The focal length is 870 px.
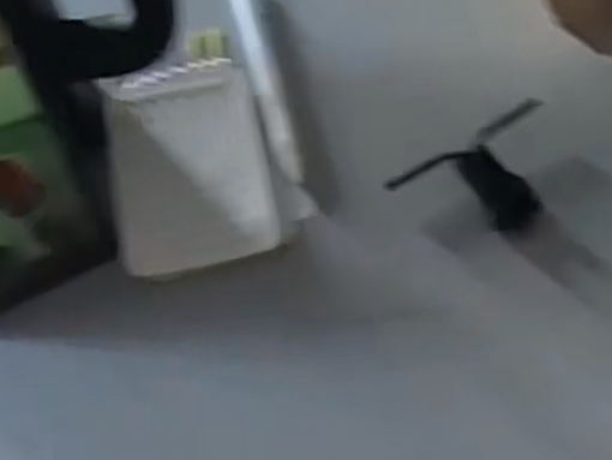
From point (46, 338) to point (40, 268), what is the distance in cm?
3.0

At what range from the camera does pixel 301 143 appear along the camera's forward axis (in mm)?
413

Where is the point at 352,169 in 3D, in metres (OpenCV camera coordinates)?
(0.022, -0.028, 0.408)

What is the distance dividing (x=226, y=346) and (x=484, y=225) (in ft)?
0.42

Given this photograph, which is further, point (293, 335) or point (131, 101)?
point (131, 101)

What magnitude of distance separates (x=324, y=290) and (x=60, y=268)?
0.376 feet

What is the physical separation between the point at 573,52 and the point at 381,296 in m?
0.15

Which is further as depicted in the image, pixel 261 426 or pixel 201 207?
pixel 201 207

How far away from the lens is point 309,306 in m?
0.38

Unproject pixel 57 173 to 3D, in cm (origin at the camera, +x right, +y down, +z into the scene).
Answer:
(-9.9, -2.3, 35.1)

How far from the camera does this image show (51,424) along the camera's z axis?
14.19 inches

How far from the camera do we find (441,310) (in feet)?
1.23

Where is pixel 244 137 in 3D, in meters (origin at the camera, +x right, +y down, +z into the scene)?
(-0.029, -0.044, 0.414)

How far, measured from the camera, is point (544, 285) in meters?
0.38

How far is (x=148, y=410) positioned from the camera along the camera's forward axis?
0.36 meters

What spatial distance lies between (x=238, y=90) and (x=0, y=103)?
0.438 feet

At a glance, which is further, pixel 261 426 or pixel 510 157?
pixel 510 157

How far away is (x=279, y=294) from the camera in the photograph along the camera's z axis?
37.9 cm

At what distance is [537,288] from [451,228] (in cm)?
4.6

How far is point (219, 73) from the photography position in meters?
0.44

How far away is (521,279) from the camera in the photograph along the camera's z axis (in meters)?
0.38
